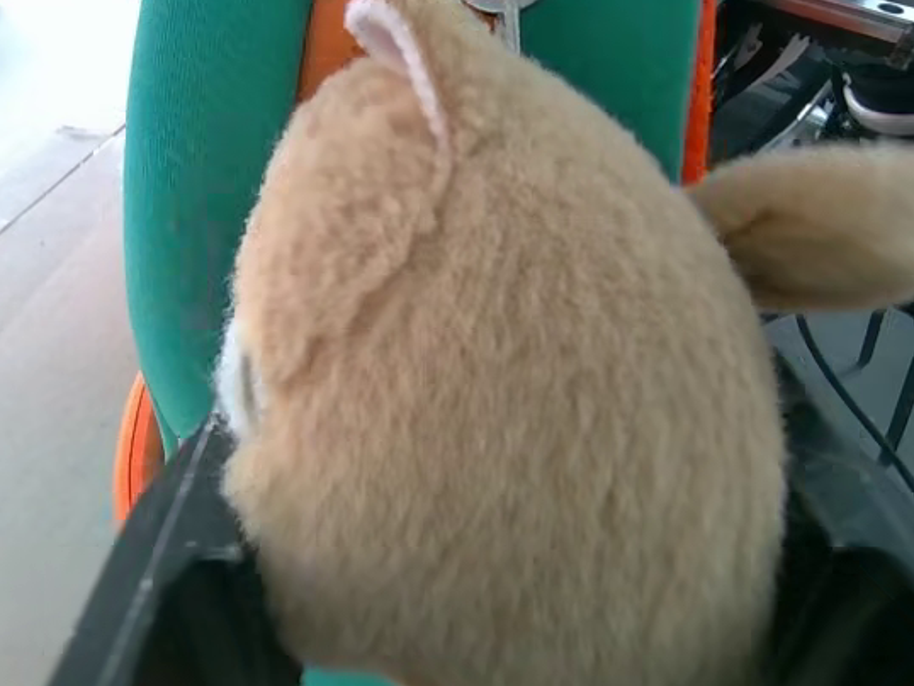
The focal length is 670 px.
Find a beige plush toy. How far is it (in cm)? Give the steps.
Pixel: (525, 404)
Opposite edges: (237, 271), (785, 468)
Size in pixels = √((785 - 237)² + (468 - 271)²) = 582 px
Actual size ≈ 5.4 cm
Distance from the camera = focal length · actual size / size in pixels = 670 · 5.4 / 582 = 6.2 cm
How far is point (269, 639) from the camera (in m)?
0.065
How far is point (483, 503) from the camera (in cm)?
5.7
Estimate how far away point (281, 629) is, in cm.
6.3
